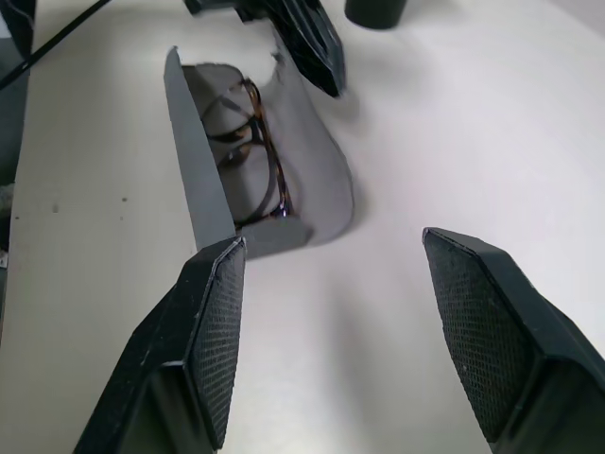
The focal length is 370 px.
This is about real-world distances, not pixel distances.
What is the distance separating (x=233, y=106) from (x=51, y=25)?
199 mm

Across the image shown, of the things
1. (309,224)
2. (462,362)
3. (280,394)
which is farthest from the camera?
(309,224)

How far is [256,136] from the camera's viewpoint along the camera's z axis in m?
0.254

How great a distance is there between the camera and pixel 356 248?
0.708 feet

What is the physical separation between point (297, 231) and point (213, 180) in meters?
0.055

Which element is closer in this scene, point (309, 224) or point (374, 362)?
point (374, 362)

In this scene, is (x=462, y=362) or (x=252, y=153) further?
(x=252, y=153)

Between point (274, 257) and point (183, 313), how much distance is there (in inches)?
5.63

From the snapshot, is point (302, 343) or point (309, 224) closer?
point (302, 343)

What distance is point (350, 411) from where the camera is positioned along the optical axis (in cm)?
16.3

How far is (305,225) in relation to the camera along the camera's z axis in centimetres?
22.3

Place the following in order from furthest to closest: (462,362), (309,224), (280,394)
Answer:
(309,224) → (280,394) → (462,362)

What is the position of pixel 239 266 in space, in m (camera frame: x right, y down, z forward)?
(-0.015, 0.010, 0.093)

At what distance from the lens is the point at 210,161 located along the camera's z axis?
21.5 cm

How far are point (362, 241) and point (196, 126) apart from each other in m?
0.124

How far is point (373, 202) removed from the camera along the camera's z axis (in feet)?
0.784

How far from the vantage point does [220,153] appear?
241 millimetres

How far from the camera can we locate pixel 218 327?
7.2 centimetres

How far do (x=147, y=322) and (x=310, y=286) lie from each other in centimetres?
13.8

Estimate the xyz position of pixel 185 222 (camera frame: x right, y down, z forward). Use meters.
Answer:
(-0.065, -0.002, 0.214)

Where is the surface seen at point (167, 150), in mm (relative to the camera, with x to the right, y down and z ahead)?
(-87, -50, 248)

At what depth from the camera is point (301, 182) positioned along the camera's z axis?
24.3 centimetres

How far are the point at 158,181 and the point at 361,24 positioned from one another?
274mm
